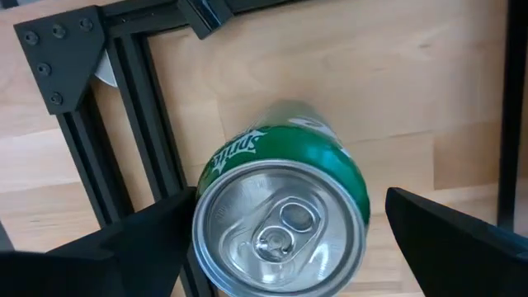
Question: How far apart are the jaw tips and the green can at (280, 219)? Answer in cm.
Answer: Close to 2.5 centimeters.

